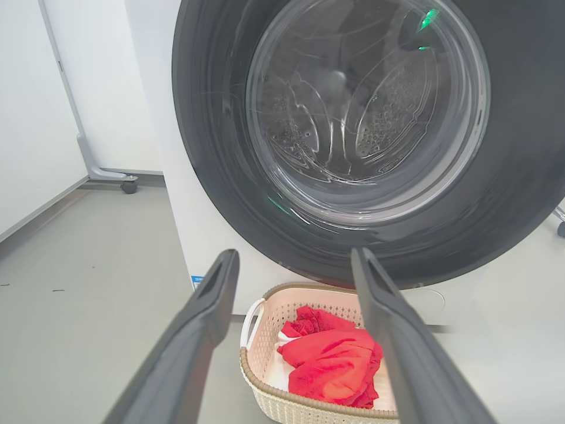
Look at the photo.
(1) Estimate how far from the lens the spot at (93, 404) is.
Solution: 414 millimeters
(2) Now find how far the spot at (93, 404) is from the spot at (399, 234).
Solution: 532 millimeters
(3) Tell me which of the spot at (87, 135) and the spot at (195, 129) is more distant from the lens.
Solution: the spot at (87, 135)
